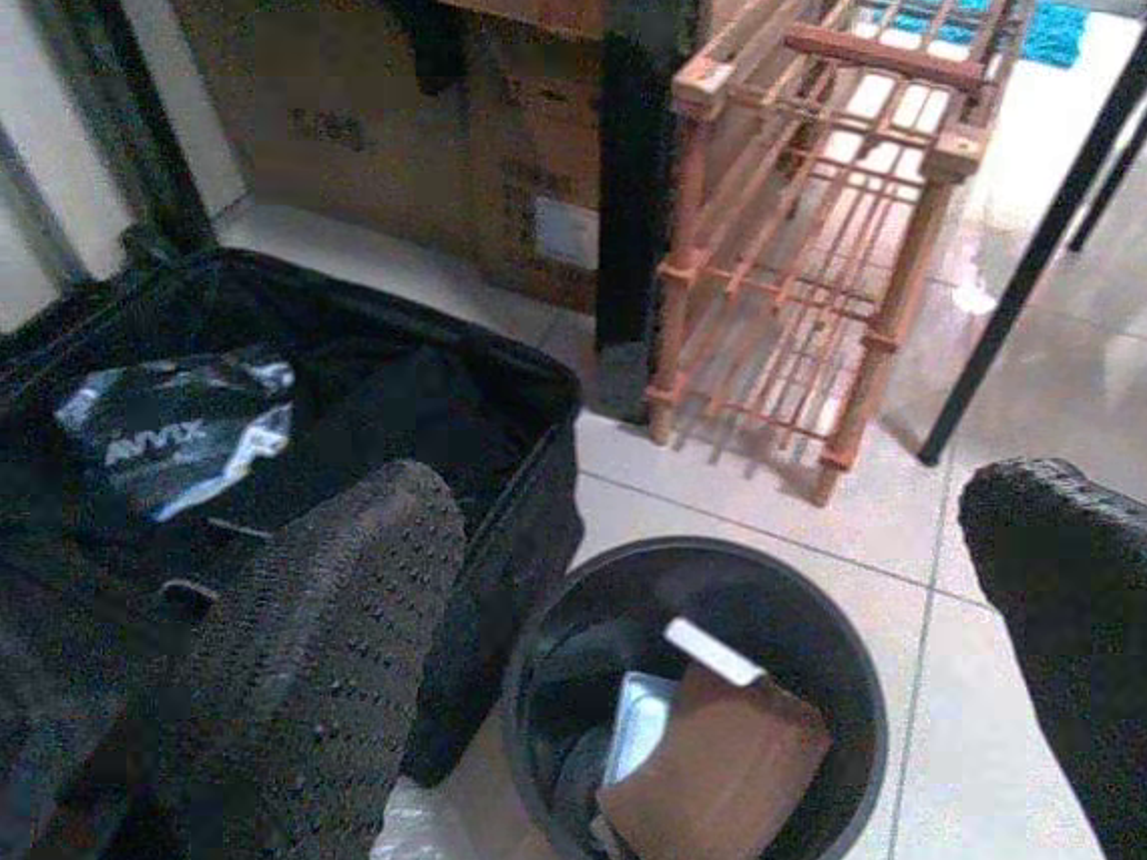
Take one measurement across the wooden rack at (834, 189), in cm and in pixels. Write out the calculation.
Actual span ~ 21.9 cm
Edges: (681, 131), (938, 229)
Span in pixels = sqrt((938 - 681)**2 + (229 - 131)**2) = 275 px
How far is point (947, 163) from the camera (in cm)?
59.4
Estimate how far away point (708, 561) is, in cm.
61.2
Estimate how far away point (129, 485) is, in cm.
75.4
